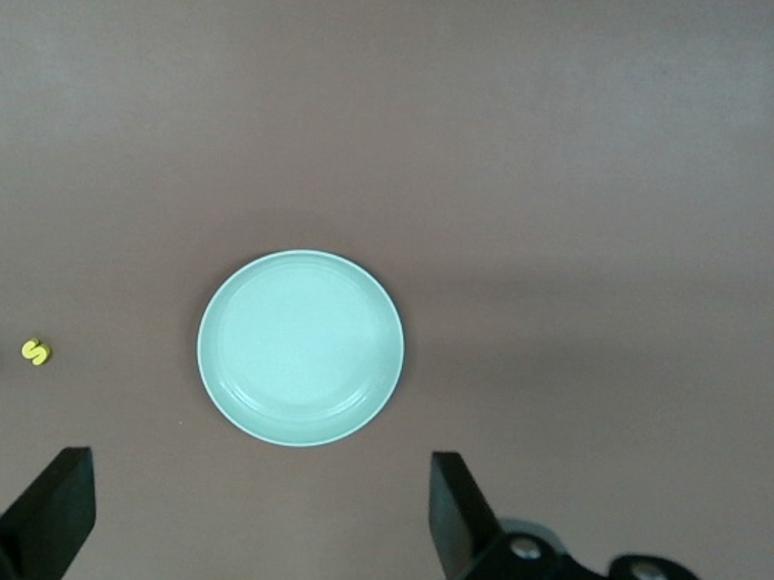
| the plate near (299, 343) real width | 198 millimetres |
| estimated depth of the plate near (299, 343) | 568 millimetres |
